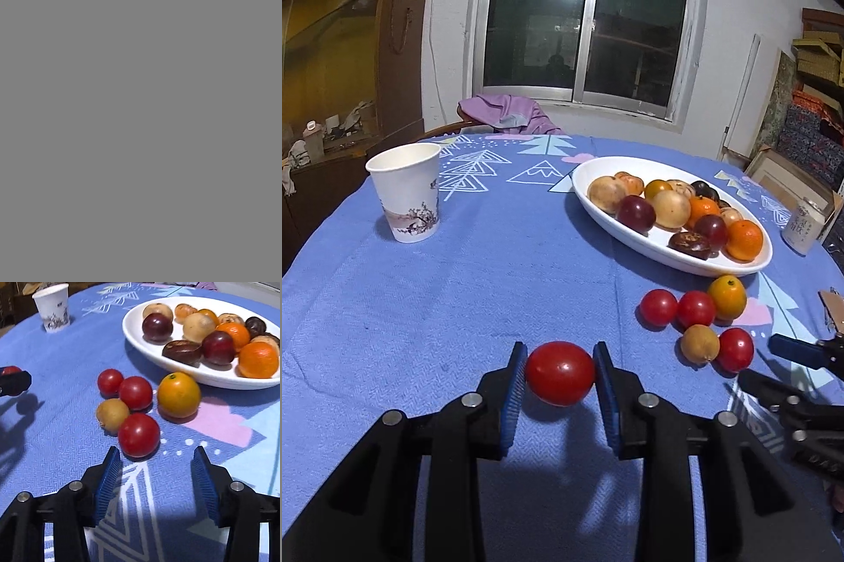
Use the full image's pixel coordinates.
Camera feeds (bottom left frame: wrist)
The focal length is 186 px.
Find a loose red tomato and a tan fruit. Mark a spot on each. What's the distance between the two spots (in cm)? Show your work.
Loose red tomato: pixel (138, 435), depth ≈ 12.6 cm
Tan fruit: pixel (113, 414), depth ≈ 14.1 cm
Difference in the image plane ≈ 2.5 cm
Depth difference = 14.1 − 12.6 = 1.5 cm
Straight-line distance = √(difference in the image plane² + depth difference²) = √(2.5² + 1.5²) = 2.9 cm
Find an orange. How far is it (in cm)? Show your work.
Position in the image: (179, 394)
Edge pixels: (171, 418), (186, 374)
Span in pixels = √((186 − 171)² + (418 − 374)²) = 46 px
Physical span ≈ 3.8 cm
Depth = focal length × physical span ÷ span in pixels = 186 × 3.8 ÷ 46 = 15.4 cm
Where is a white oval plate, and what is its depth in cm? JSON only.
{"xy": [216, 379], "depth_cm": 15.1}
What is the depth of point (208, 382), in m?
0.161
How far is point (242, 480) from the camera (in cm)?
12.5
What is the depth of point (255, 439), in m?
0.149
